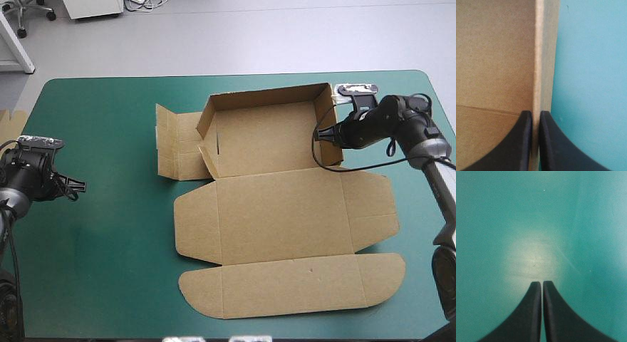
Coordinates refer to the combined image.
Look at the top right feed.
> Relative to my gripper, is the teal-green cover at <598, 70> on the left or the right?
right
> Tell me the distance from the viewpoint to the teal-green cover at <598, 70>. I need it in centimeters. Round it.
25 cm
